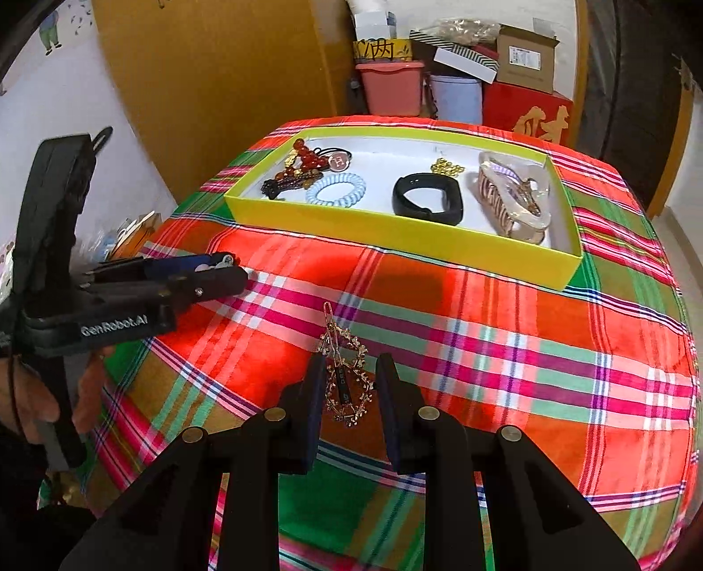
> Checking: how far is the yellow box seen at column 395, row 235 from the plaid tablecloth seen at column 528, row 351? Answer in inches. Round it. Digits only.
4
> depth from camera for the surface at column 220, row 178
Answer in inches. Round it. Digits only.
13
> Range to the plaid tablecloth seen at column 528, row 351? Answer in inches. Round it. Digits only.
5
